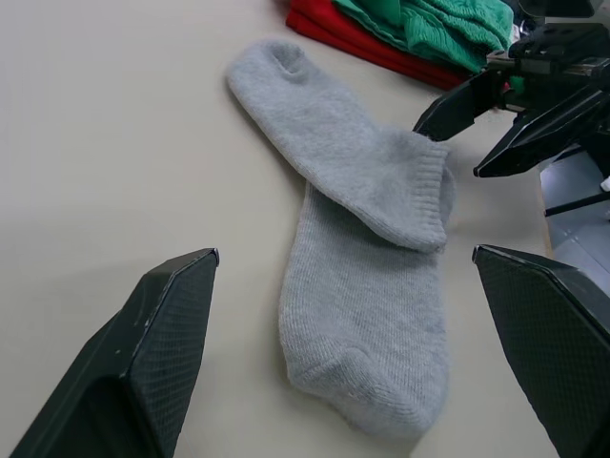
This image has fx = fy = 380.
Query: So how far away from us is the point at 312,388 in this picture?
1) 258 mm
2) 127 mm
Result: 2
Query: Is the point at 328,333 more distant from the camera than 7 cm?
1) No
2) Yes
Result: 2
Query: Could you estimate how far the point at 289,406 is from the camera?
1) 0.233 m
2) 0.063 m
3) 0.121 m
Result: 3
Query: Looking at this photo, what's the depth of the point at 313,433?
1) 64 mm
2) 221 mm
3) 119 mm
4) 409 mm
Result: 3
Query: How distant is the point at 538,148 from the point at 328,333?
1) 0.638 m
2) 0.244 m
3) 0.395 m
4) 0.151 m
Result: 4
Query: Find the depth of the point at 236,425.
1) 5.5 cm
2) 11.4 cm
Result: 2
